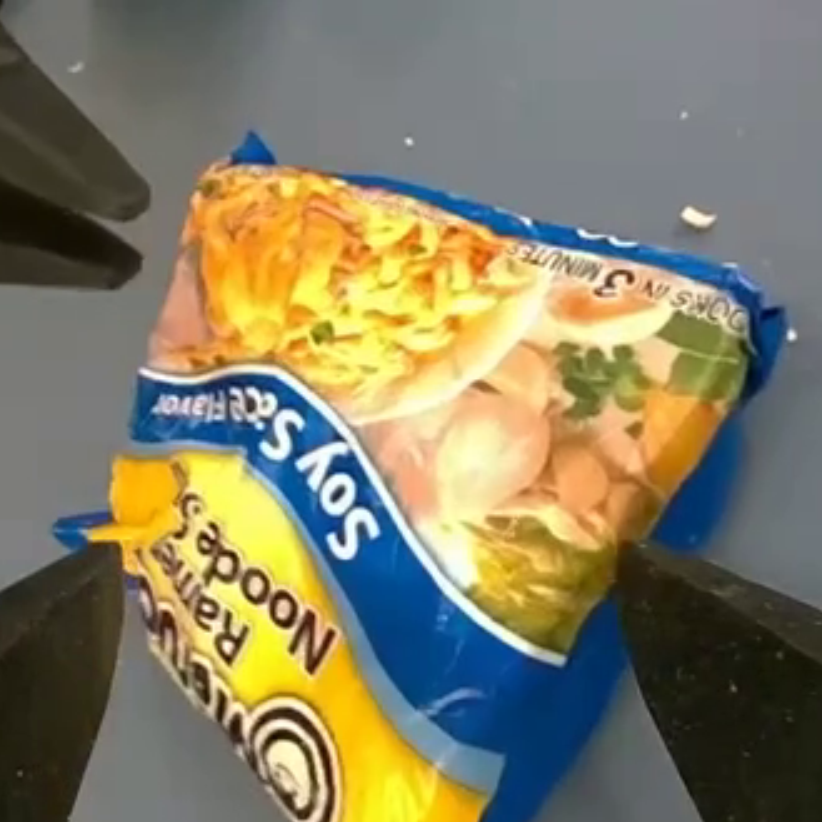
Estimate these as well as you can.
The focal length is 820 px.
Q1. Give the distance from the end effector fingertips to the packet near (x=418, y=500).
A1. 17 millimeters

